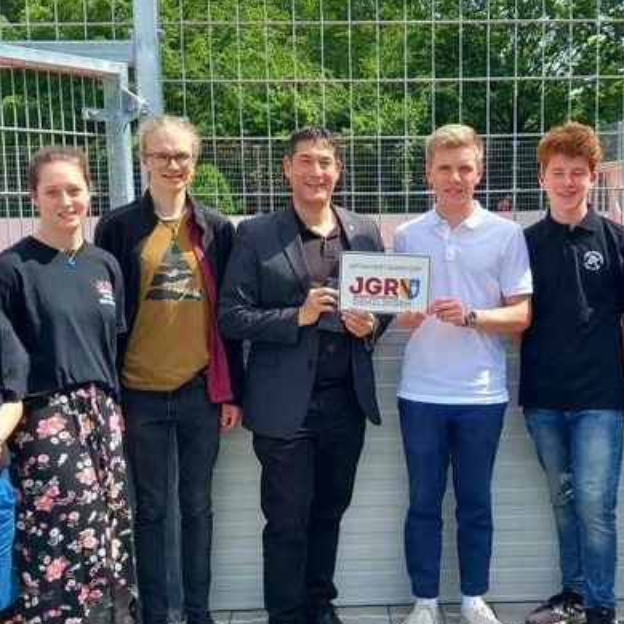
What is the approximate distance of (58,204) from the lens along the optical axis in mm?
3433

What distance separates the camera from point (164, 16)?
14.2 feet

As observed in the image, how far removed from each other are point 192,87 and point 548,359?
1.91m

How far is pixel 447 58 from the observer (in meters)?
4.39

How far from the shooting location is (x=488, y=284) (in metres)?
3.78

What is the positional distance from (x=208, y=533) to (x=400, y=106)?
202 cm

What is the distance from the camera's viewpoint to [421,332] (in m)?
3.85

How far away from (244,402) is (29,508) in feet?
2.83

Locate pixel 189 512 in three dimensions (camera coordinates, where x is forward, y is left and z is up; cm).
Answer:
(391, 48, -78)

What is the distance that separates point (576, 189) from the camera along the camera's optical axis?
12.4 ft

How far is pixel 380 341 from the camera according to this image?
4192mm

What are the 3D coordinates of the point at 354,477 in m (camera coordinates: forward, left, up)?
(4.00, -0.17, -0.67)

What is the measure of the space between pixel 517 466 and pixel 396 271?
1.23m

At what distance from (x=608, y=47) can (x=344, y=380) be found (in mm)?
1926

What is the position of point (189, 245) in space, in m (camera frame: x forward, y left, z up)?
(3.80, 0.46, 0.25)

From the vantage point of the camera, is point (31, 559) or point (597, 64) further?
point (597, 64)

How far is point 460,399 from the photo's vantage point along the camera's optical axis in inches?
148

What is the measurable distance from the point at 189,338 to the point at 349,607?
1.47 meters

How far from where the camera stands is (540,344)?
3848 mm

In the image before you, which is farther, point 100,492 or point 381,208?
point 381,208

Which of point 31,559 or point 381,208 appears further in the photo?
point 381,208
